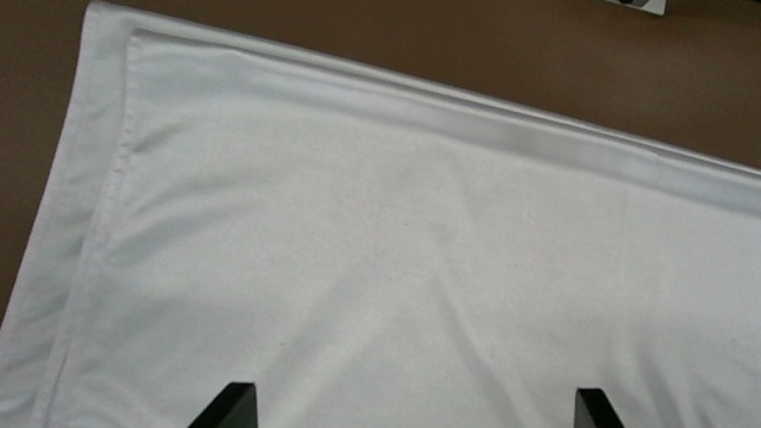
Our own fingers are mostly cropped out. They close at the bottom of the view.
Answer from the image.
How far away does the white cloth near (411, 256) sit from the point where this was shot? (Unit: cm)
Answer:
46cm.
I'm aiming for the white cloth near (411, 256): left or right from here?
Answer:
Left.
